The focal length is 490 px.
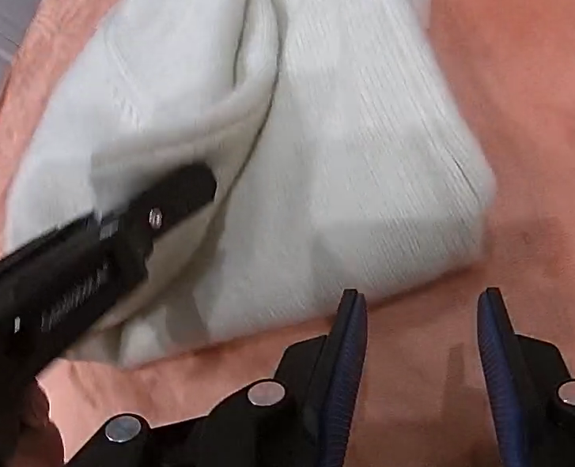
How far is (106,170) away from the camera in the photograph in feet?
0.58

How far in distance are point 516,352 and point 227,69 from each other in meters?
0.17

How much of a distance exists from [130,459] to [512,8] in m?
0.22

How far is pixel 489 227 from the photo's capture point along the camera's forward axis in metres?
0.17

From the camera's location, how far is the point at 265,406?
0.08 meters

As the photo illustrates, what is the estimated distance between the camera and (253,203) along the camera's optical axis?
0.687 feet

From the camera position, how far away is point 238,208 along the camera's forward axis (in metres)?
0.21

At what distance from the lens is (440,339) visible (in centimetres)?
17.8

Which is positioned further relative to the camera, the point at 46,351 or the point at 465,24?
the point at 465,24

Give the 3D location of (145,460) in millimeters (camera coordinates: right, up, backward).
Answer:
(-26, -38, -74)

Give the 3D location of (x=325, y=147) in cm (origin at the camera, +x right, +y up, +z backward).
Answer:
(1.5, 3.4, -19.1)

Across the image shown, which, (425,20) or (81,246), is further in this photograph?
(425,20)

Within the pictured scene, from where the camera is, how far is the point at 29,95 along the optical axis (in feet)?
2.30

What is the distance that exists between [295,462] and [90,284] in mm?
74

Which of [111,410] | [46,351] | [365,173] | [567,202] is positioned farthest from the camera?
[111,410]

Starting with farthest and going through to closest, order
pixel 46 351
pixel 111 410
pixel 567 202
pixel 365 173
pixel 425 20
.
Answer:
pixel 111 410 > pixel 425 20 > pixel 365 173 > pixel 567 202 > pixel 46 351

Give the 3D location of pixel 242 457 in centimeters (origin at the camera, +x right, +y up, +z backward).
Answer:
(-0.9, -3.4, -7.1)

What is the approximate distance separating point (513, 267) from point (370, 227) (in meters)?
0.05

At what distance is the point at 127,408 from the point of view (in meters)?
0.29

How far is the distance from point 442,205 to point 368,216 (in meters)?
0.03

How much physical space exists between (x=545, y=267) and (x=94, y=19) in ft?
2.18

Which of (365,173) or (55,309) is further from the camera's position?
(365,173)

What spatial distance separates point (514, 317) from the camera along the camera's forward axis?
0.15 meters
